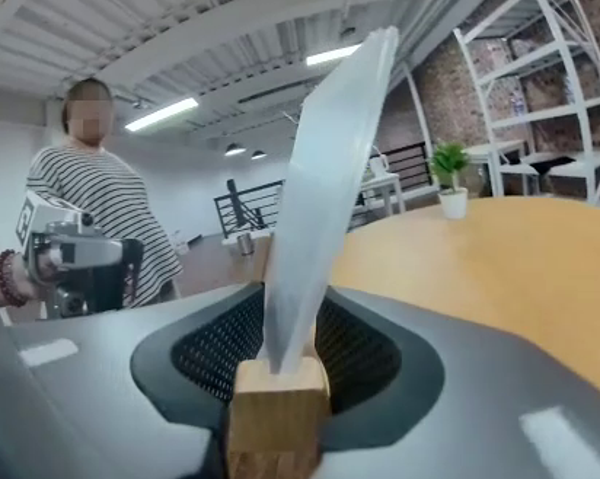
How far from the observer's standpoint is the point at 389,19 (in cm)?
217.3

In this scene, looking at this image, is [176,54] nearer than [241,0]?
No

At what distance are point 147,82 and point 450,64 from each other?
465.3 cm

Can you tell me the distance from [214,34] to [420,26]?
278.7 centimetres

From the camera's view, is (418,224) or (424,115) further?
(424,115)

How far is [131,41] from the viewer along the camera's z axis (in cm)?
141.7

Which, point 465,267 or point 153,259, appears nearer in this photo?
point 465,267

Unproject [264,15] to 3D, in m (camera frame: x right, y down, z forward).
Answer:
(-0.351, -2.158, 1.417)

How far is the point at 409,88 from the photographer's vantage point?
3.446 metres

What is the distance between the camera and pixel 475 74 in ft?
4.431

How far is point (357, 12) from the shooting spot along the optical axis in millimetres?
1932

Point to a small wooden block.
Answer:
[273, 425]

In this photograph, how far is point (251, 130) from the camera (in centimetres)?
440.2

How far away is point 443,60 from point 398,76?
1.532m

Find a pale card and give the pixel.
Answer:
[326, 207]

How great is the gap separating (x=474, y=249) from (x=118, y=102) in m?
4.609

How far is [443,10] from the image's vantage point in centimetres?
162.7

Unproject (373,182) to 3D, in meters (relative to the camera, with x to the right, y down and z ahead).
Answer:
(0.794, -0.582, 2.235)

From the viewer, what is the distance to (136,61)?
1621 millimetres
